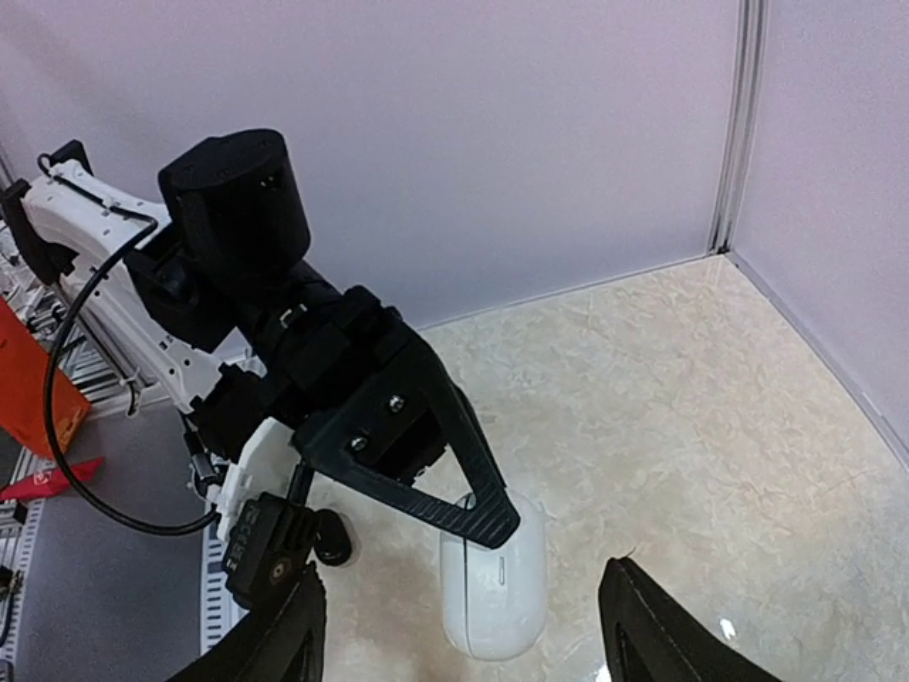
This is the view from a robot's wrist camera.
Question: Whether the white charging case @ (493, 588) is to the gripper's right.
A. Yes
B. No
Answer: A. Yes

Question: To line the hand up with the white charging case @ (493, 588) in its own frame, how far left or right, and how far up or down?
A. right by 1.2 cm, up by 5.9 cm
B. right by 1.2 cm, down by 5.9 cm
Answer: B. right by 1.2 cm, down by 5.9 cm

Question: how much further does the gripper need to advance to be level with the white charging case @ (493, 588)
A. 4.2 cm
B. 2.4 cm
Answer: A. 4.2 cm

